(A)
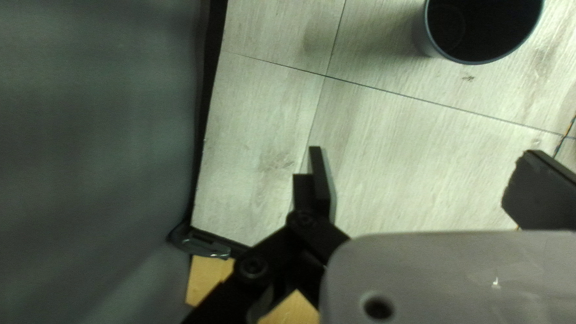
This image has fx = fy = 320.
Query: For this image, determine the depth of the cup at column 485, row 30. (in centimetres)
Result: From the lens, the cup at column 485, row 30 is about 33.4 centimeters away.
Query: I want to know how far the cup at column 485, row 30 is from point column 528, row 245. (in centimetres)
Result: Straight-line distance, the cup at column 485, row 30 to point column 528, row 245: 33.5 centimeters.
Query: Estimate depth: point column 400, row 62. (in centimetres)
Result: The range from the camera to point column 400, row 62 is 41.9 centimeters.
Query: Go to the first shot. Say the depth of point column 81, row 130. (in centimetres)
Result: Seen from the camera, point column 81, row 130 lies at a depth of 32.4 centimeters.
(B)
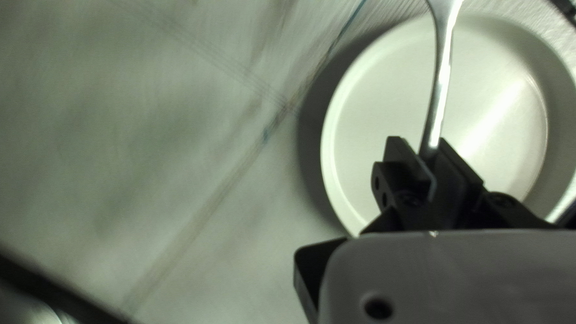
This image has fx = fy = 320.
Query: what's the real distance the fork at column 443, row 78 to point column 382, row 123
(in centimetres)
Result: Straight-line distance, the fork at column 443, row 78 to point column 382, row 123: 18.2 centimeters.
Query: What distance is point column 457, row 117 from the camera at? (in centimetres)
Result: In camera coordinates, point column 457, row 117 has a depth of 31.7 centimeters.
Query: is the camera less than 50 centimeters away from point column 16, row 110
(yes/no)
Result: yes
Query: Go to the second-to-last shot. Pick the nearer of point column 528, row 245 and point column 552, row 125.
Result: Of the two, point column 528, row 245 and point column 552, row 125, the one nearest the camera is point column 528, row 245.
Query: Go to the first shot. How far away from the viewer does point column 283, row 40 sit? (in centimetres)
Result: Point column 283, row 40 lies at roughly 44.4 centimeters from the camera.
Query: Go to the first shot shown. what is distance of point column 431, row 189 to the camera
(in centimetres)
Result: The depth of point column 431, row 189 is 45.2 centimeters.
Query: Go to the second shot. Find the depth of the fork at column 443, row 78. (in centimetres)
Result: Relative to the camera, the fork at column 443, row 78 sits at a depth of 13.6 centimeters.
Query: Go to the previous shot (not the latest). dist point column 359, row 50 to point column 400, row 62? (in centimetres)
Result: The vector from point column 359, row 50 to point column 400, row 62 has a length of 5.4 centimeters.
